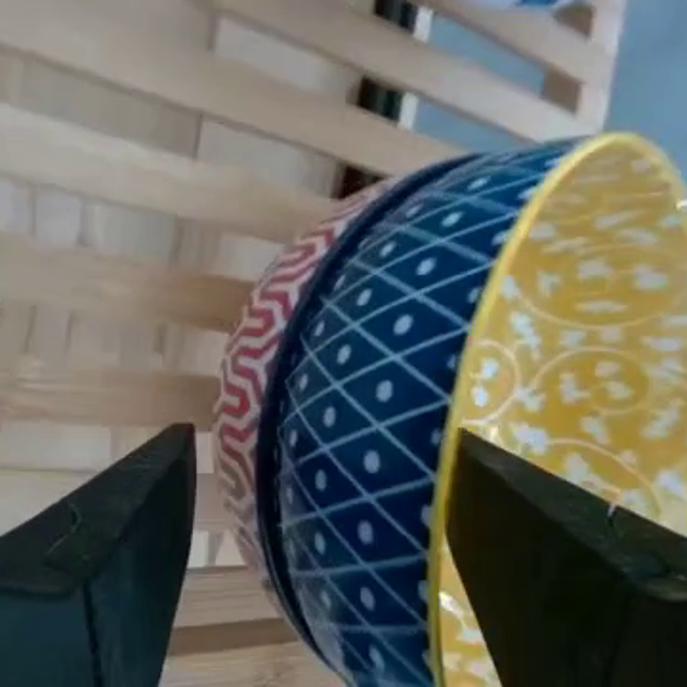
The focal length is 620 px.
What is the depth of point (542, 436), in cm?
17.0
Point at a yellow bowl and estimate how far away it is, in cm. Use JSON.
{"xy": [582, 390], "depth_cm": 16.6}
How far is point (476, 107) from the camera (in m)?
0.200
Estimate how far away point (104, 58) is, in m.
0.143
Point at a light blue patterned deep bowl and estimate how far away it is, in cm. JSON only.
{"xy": [374, 336], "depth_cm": 9.7}
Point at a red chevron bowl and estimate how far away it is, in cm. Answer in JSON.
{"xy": [268, 308], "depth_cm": 11.9}
